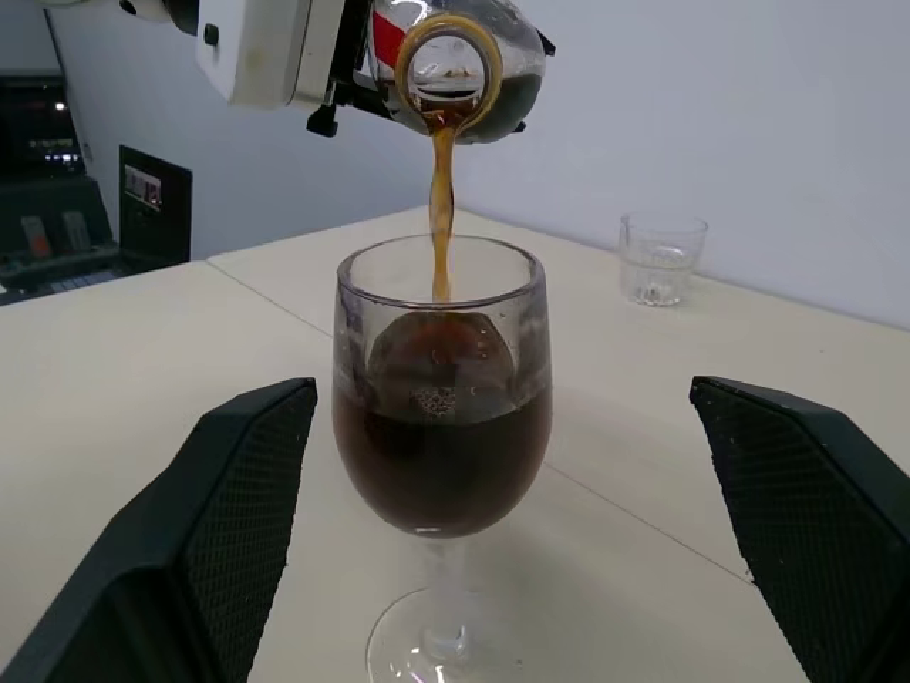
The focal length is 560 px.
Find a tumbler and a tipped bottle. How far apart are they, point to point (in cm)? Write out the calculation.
Tumbler: pixel (659, 256), depth ≈ 53.8 cm
Tipped bottle: pixel (458, 63), depth ≈ 14.4 cm
Gap across the image ≈ 20.1 cm
Depth gap = 53.8 - 14.4 = 39.4 cm
Distance = √(gap across the image² + depth gap²) = √(20.1² + 39.4²) = 44.2 cm
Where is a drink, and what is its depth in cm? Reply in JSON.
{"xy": [440, 215], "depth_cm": 17.6}
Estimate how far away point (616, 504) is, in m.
0.311
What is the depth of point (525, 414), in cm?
15.9
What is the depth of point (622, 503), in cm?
31.2
